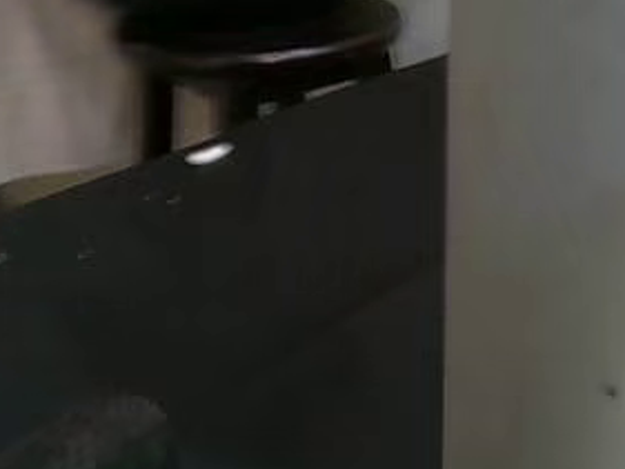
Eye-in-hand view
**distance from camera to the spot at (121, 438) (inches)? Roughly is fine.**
Close to 3 in.

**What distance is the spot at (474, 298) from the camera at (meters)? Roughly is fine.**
Depth: 0.06 m.

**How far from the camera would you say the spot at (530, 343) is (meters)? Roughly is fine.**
It's roughly 0.06 m from the lens.

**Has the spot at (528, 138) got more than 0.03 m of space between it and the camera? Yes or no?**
Yes.

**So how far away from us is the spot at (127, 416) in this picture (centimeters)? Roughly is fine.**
It's about 9 cm away.

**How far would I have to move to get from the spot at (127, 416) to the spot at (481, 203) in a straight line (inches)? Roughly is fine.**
2 in

